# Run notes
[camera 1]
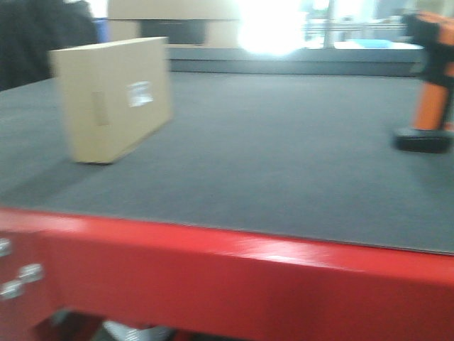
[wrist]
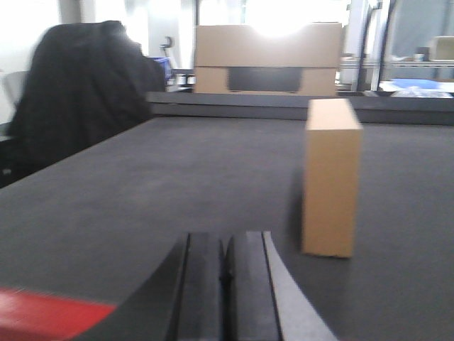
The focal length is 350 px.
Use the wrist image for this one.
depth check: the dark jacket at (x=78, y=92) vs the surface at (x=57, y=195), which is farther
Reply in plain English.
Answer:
Checking the dark jacket at (x=78, y=92) against the surface at (x=57, y=195), the farther from the camera turns out to be the dark jacket at (x=78, y=92).
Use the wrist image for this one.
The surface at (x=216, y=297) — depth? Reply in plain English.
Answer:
From where the picture was taken, the surface at (x=216, y=297) is about 81 millimeters away.
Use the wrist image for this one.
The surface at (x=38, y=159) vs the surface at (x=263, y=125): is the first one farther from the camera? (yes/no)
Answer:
yes
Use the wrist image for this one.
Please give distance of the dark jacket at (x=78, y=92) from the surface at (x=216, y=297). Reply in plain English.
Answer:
From the dark jacket at (x=78, y=92) to the surface at (x=216, y=297) it is 1333 millimeters.
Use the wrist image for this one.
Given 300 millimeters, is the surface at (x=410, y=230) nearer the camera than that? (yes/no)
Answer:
no
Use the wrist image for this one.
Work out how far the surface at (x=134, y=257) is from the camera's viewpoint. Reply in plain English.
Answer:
The surface at (x=134, y=257) sits 401 millimeters from the camera.
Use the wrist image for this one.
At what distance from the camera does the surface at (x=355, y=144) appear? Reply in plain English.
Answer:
The distance from the camera to the surface at (x=355, y=144) is 361 millimeters.
